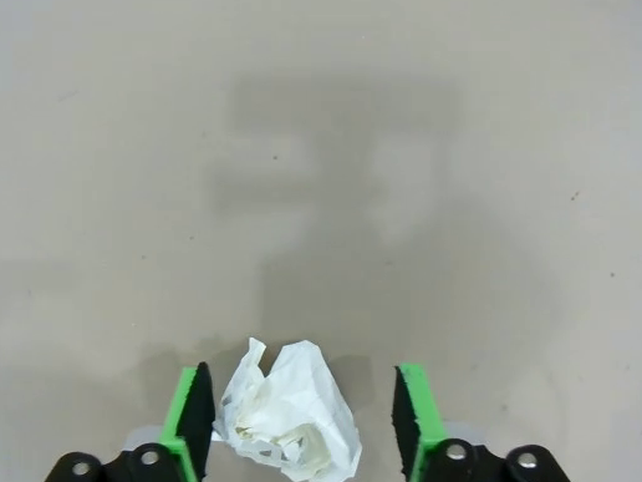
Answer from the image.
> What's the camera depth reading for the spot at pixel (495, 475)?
Around 8.7 centimetres.
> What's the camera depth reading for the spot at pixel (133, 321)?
Around 16.1 centimetres.
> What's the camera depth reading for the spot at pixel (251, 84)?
Around 14.9 centimetres.
